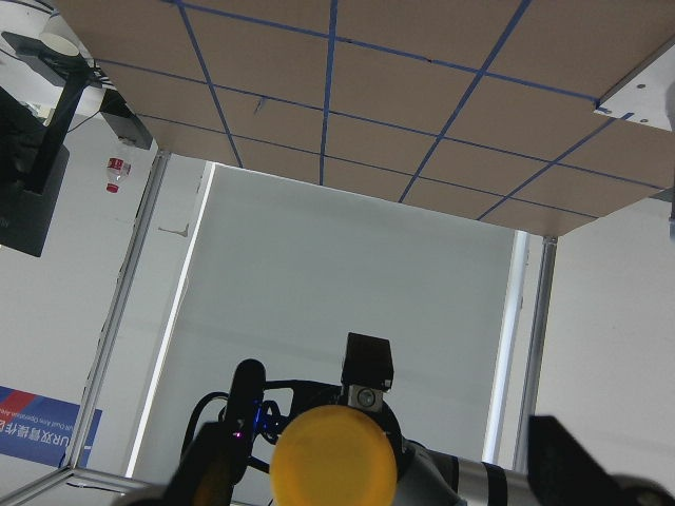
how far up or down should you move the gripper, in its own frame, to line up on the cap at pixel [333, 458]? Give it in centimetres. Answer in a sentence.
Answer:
The gripper's vertical error to the cap at pixel [333, 458], expressed in its own frame, is 8.5 cm down.
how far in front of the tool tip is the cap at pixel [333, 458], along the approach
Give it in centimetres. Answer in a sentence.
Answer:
Along the gripper's pointing direction, the cap at pixel [333, 458] lies ahead of the fingertips by 13.5 cm.
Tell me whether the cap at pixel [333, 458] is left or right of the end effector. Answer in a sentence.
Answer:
With the gripper as reference, the cap at pixel [333, 458] sits to the left.
